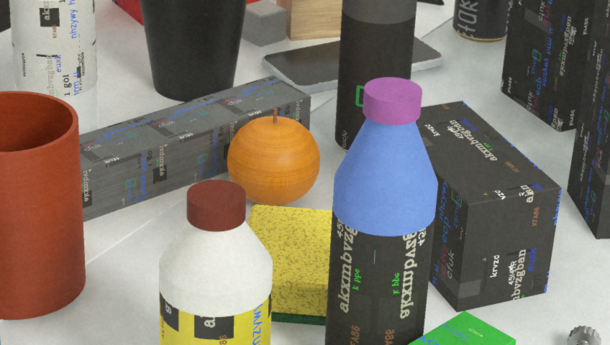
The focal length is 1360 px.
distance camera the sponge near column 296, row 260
83.0cm
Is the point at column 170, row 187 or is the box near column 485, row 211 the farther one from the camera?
the point at column 170, row 187
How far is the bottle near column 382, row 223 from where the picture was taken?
70.9cm
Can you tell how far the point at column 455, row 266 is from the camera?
82.9cm
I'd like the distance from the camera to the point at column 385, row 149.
70.1cm
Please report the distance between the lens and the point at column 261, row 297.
69.7cm
